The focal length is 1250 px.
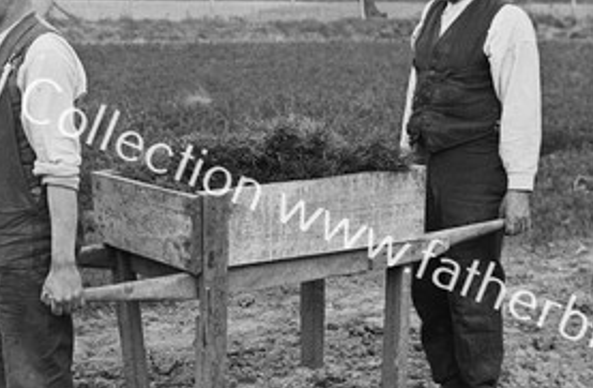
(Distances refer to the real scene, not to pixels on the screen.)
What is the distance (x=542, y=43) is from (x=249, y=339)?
2655 cm

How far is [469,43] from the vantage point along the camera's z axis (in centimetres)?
509

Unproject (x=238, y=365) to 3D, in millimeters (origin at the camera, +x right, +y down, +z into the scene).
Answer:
(-283, 838, 6111)

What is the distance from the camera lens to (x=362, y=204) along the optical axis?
16.7 feet

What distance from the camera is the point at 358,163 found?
5138mm

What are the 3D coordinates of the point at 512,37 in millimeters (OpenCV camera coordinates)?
(852, -616, 5000)

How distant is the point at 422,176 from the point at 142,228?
3.99 feet

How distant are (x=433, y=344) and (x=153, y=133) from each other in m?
8.54

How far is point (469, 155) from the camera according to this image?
525 centimetres

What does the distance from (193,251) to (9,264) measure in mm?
731

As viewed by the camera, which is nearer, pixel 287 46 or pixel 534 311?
pixel 534 311

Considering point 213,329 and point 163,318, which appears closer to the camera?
point 213,329

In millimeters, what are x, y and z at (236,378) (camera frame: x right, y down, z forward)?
(-284, 872, 5914)

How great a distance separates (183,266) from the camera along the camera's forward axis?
15.2 ft

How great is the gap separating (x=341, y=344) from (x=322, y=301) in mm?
570

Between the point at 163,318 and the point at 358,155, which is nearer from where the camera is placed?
the point at 358,155

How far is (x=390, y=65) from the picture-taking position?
23978 millimetres

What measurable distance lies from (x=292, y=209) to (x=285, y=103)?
12.0 meters

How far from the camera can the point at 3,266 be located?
4.14 metres

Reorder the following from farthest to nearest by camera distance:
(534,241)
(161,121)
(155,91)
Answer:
(155,91) > (161,121) > (534,241)

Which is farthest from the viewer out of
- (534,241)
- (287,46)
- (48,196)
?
(287,46)

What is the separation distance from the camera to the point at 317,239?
4.97 metres

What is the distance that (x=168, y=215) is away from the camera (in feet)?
15.3
